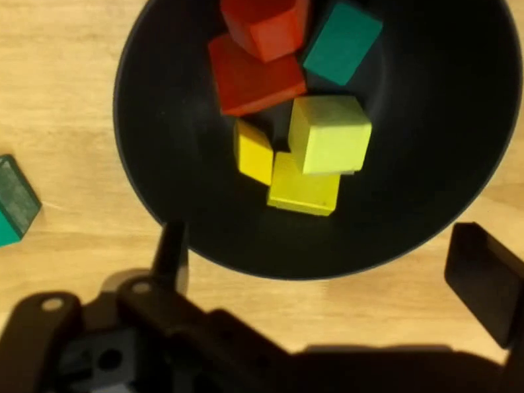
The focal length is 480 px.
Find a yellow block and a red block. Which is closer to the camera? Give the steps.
Yellow block: pixel (302, 193), depth: about 25.6 cm
Red block: pixel (264, 3), depth: about 20.0 cm
Comparison: 20.0 < 25.6
Answer: red block
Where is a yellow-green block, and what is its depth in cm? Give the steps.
Position in the image: (329, 135)
Opposite edges: (329, 96), (329, 173)
Span in the image = 173 - 96 = 77 px
Real span: about 4.1 cm
Depth = focal length * real span / span in the image = 480 * 4.1 / 77 = 25.6 cm
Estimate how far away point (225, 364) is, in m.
0.08
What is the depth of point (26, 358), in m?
0.09
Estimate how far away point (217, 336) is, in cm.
9.0
